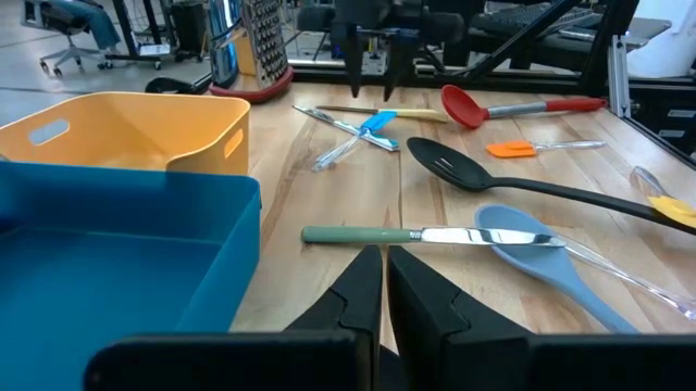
**Measured directly from the gripper's fingertips, is the grey-blue spoon @ column 542, row 262 at most 4 inches away? Return a boolean.**
False

**In the photo, do the fingertips sit to the right or to the left of the shiny blade @ column 436, row 235?**
Left.

